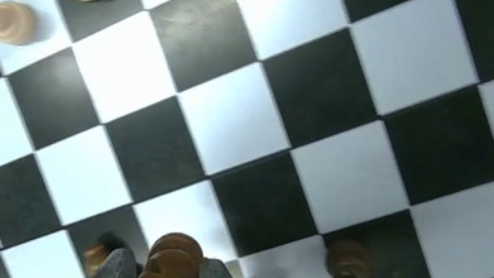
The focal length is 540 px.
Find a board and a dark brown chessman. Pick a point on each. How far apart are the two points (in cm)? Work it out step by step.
Board: pixel (412, 76), depth ≈ 17.8 cm
Dark brown chessman: pixel (349, 259), depth ≈ 17.8 cm
Offset in the image plane ≈ 6.4 cm
Depth offset = 17.8 - 17.8 = 0.0 cm
Distance = √(offset in the image plane² + depth offset²) = √(6.4² + 0.0²) = 6.4 cm
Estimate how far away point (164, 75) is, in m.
0.197
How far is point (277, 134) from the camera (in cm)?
19.1
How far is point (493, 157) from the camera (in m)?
0.177
